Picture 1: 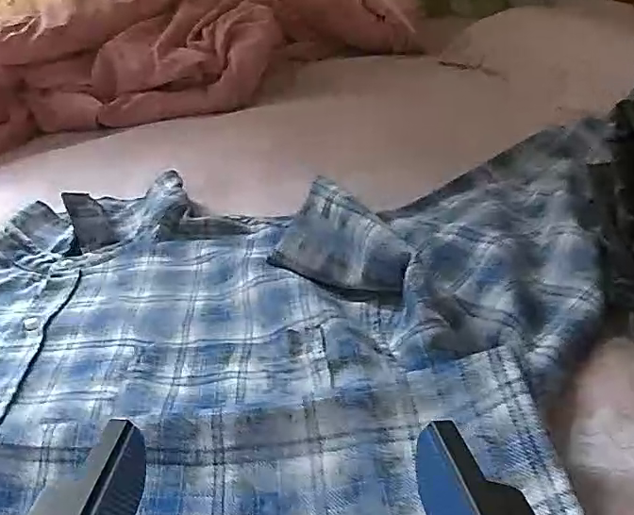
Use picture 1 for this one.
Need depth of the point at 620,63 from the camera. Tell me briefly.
Depth: 597 mm.
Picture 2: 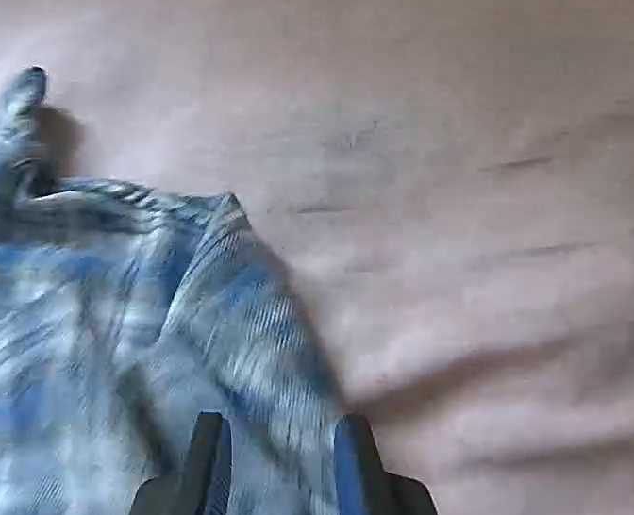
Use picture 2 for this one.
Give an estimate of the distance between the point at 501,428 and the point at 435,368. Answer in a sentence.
That's roughly 28 mm.
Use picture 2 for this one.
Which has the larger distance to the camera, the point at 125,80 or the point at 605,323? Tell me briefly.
Farther: the point at 125,80
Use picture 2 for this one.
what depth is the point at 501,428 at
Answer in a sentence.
I'd estimate 159 mm.
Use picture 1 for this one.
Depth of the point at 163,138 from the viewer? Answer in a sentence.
It's 724 mm away.
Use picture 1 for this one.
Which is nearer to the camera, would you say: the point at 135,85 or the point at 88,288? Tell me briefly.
Going with the point at 88,288.
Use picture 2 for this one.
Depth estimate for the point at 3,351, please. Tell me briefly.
Roughly 190 mm from the viewpoint.
